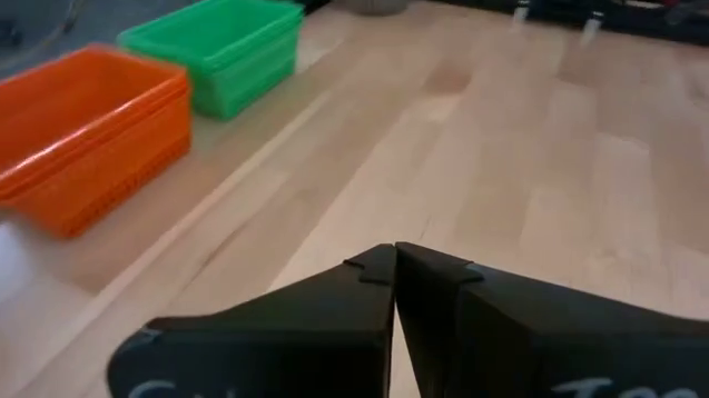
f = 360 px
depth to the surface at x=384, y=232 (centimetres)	28
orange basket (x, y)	x=82, y=132
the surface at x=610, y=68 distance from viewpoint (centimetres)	47
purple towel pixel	Not found
